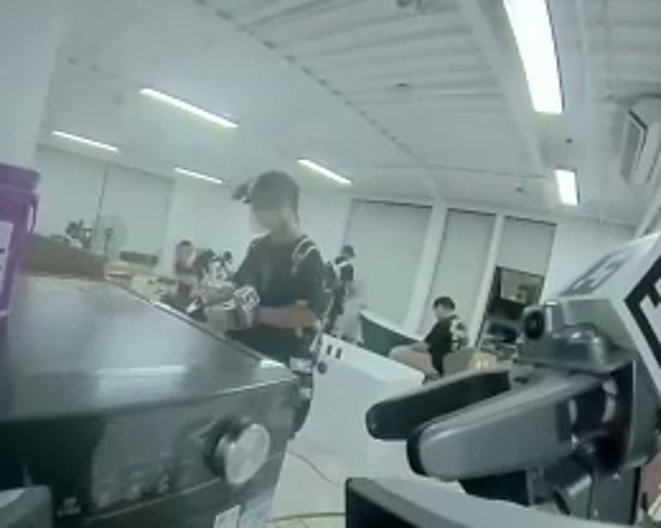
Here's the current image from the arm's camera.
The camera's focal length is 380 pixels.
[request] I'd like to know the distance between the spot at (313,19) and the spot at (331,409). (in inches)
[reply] The distance is about 110.4 in.
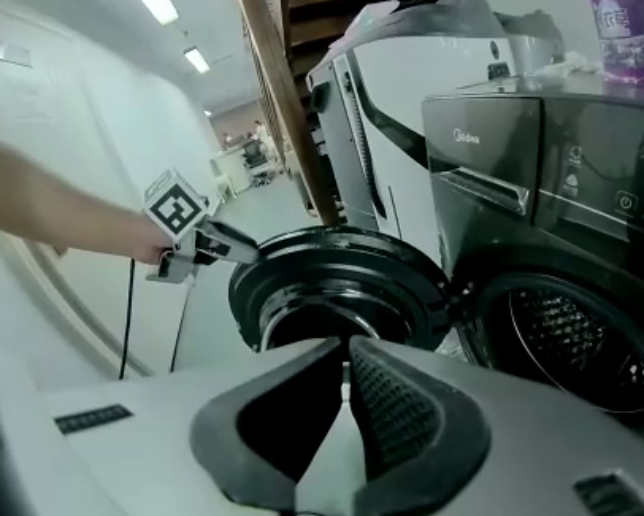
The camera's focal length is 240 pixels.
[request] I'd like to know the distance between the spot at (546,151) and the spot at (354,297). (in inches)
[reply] The distance is about 11.5 in.
